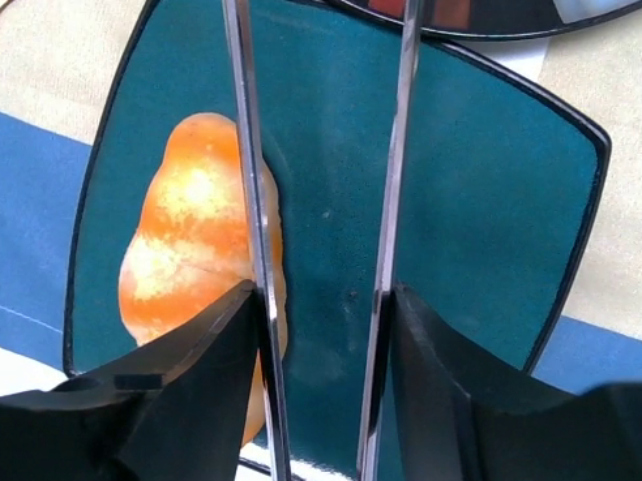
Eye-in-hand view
The teal plate seen at (489, 217) and the plated roll seen at (196, 243): distance? Tell me briefly.
=> approx 10.3cm
Please report the distance between the lens and the teal plate seen at (489, 217). Tell me briefly.
=> 17.9cm, roughly.
How far off is the plated roll seen at (196, 243) from whoever took this picture? Tell me briefly.
=> Close to 17.6cm.
Check whether the distance from the camera to the spot at (633, 155) exceeds 30cm. True or false?
=> false
